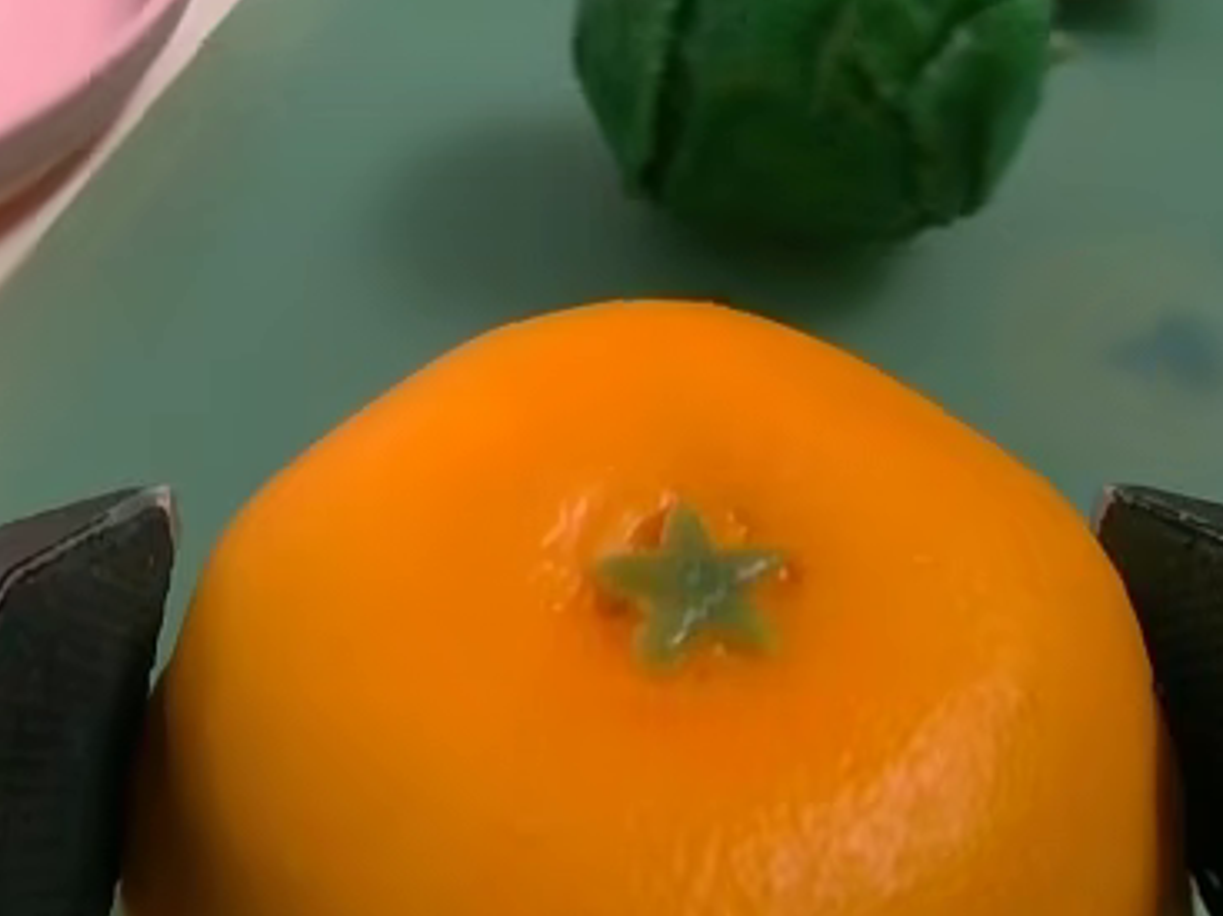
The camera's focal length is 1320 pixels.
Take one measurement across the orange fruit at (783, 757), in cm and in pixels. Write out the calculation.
Actual size ≈ 6.3 cm
Endpoints: (148, 757), (1164, 757)
Size in pixels = 1164 − 148 = 1016 px
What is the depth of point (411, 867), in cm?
6.9
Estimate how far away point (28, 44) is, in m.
0.22
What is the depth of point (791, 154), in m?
0.16
